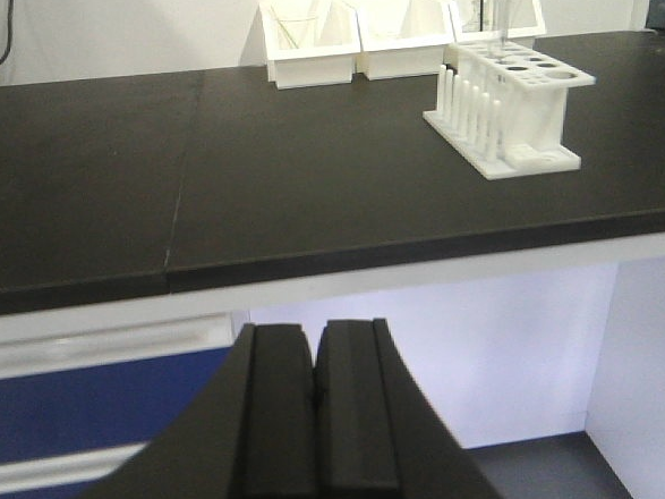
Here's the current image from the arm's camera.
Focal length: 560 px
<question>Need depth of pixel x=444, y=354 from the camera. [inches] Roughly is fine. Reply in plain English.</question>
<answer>Roughly 42in from the viewpoint.</answer>
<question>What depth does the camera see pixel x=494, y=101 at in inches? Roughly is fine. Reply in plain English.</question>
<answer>About 23in.</answer>
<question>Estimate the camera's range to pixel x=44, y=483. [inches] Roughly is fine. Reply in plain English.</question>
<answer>Depth: 23in.</answer>
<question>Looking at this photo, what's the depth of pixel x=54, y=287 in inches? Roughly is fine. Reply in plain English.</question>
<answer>Approximately 18in.</answer>
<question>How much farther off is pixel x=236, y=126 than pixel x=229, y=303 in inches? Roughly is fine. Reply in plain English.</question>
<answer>Looks like 11in.</answer>
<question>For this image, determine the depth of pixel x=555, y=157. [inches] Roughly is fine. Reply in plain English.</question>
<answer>Close to 24in.</answer>
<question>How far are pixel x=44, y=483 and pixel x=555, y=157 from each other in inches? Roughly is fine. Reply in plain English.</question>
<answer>About 25in.</answer>
